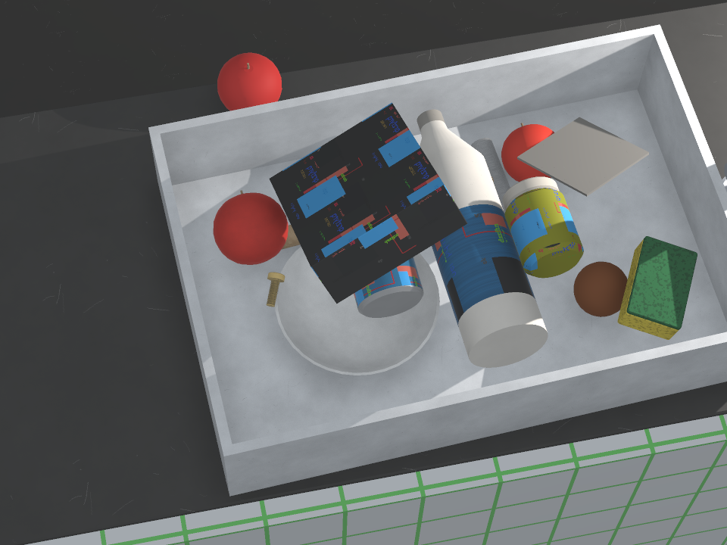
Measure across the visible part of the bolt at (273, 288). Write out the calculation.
True size: about 3.7 cm
Endpoints: (270, 306), (277, 273)
Size in the image = sqrt((277 - 270)^2 + (306 - 273)^2) = 34 px
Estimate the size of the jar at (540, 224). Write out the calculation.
True size: about 10.8 cm
Endpoints: (524, 180), (559, 274)
Size in the image = sqrt((559 - 524)^2 + (274 - 180)^2) = 100 px
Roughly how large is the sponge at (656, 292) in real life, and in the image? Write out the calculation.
True size: about 10.2 cm
Endpoints: (647, 332), (668, 243)
Size in the image = sqrt((668 - 647)^2 + (332 - 243)^2) = 91 px
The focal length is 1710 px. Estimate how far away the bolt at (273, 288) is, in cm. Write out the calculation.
Depth = focal length * true size / size in the image = 1710 * 3.7 / 34 = 186.1 cm
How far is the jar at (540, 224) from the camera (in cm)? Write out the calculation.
Depth = focal length * true size / size in the image = 1710 * 10.8 / 100 = 184.7 cm
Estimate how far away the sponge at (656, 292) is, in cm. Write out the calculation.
Depth = focal length * true size / size in the image = 1710 * 10.2 / 91 = 191.7 cm
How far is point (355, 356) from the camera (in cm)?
189.6
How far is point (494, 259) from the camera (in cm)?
182.1
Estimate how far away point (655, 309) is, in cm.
184.7
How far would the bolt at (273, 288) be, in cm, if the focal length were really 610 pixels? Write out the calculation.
Depth = focal length * true size / size in the image = 610 * 3.7 / 34 = 66.4 cm
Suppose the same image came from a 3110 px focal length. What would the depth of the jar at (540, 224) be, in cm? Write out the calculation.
Depth = focal length * true size / size in the image = 3110 * 10.8 / 100 = 335.9 cm
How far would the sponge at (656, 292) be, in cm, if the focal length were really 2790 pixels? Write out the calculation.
Depth = focal length * true size / size in the image = 2790 * 10.2 / 91 = 312.7 cm
